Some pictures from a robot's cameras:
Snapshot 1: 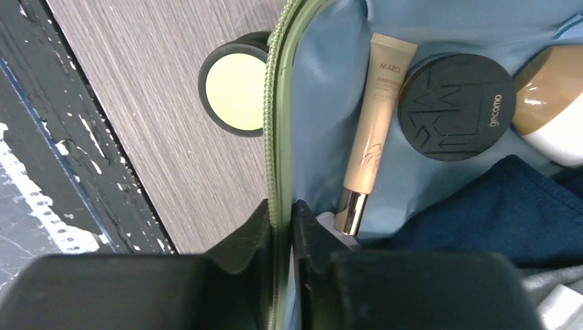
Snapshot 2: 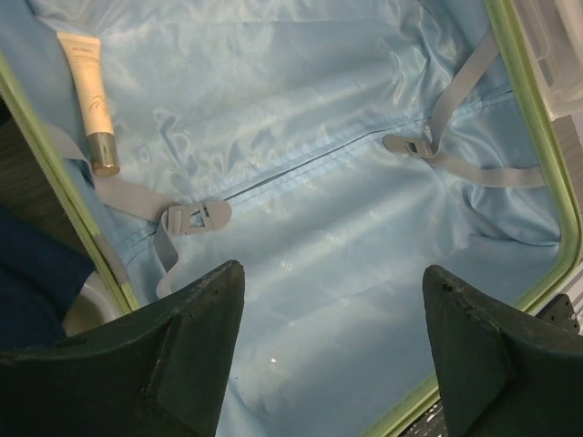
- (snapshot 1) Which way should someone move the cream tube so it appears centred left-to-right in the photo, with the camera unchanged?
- left
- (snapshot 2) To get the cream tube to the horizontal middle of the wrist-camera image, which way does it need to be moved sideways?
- right
